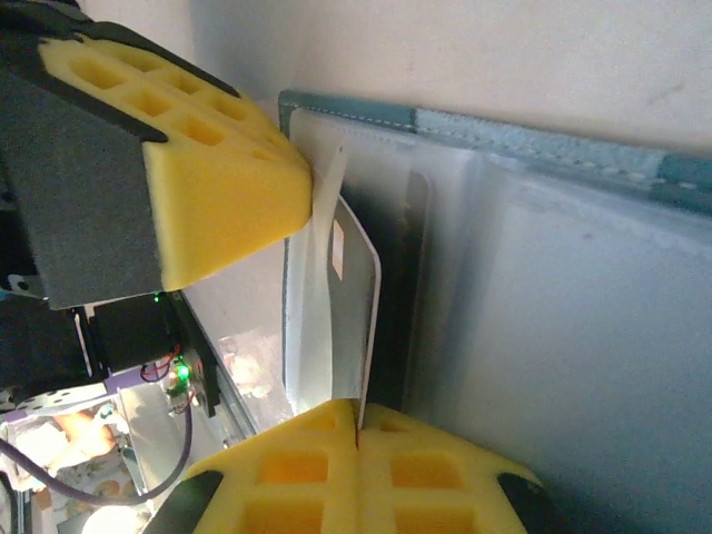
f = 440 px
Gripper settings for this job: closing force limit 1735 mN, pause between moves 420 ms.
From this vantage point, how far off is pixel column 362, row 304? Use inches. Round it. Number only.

4

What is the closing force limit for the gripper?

The closing force limit is 1735 mN.

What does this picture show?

Yellow and black gripper fingers are working with a dark card at an open teal holder with clear plastic sleeves, with electronics and a cable in the background.

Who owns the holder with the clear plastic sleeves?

The photo can't show who owns it, so I can't tell.

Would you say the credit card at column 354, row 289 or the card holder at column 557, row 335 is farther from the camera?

credit card

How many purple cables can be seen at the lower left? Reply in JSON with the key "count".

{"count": 1}

